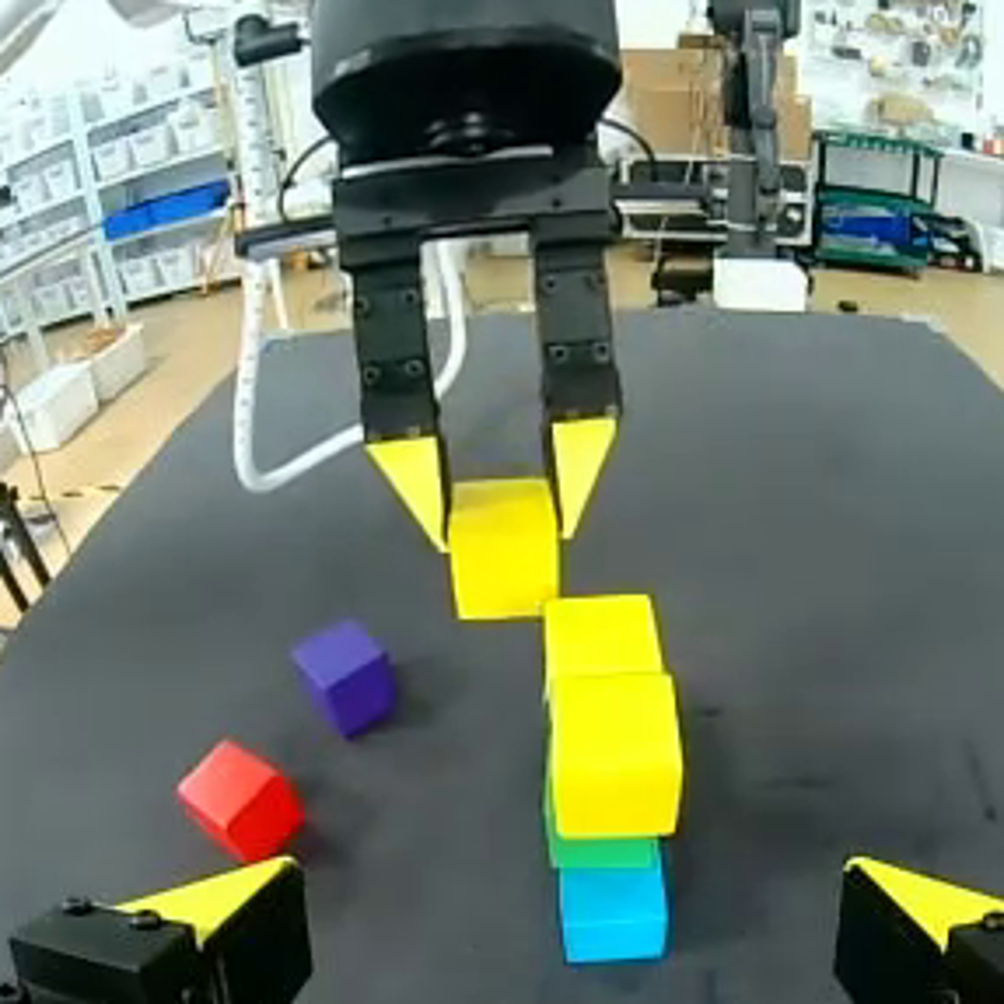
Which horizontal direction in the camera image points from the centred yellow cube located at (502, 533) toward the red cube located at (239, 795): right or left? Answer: left
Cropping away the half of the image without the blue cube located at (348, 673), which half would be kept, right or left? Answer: left
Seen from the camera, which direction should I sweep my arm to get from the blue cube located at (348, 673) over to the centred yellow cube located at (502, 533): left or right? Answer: right
